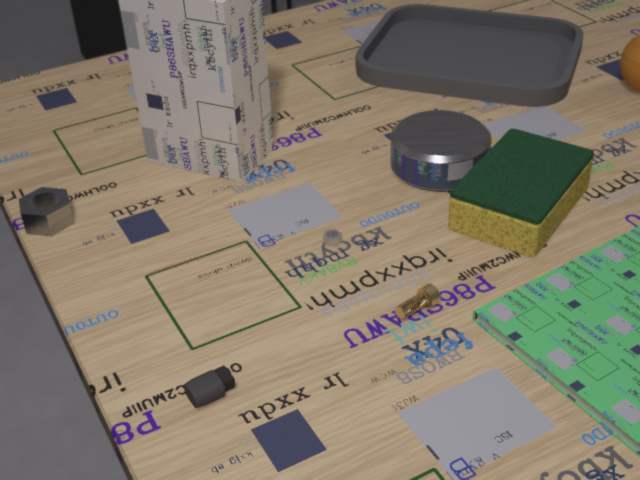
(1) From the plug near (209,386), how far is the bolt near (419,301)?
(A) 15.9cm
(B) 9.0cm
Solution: A
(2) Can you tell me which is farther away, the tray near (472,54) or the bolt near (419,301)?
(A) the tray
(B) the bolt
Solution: A
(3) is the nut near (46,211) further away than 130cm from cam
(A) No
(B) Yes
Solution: A
